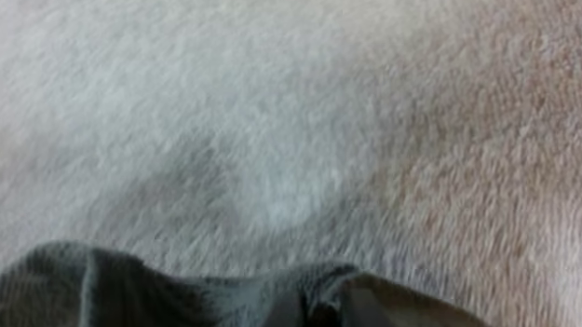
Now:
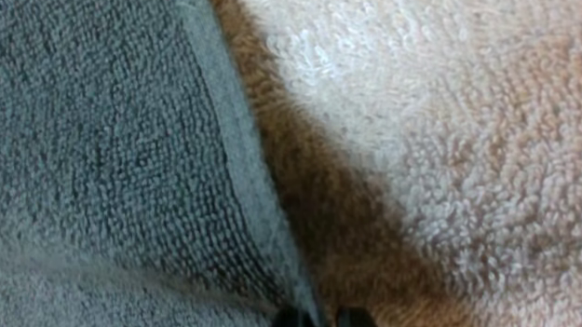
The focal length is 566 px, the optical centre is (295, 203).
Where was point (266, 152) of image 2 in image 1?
out of view
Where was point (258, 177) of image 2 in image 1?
out of view
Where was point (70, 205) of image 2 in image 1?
out of view
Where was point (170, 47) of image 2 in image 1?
out of view
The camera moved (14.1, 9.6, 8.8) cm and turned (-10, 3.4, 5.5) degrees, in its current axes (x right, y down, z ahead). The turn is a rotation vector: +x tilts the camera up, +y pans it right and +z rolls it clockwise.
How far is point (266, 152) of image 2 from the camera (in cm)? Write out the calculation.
Same point in image 1: out of view, so can't triangulate
Estimated depth ~ 13.4 cm
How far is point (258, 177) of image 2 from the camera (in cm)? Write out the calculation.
Same point in image 1: out of view, so can't triangulate
Estimated depth ~ 13.1 cm
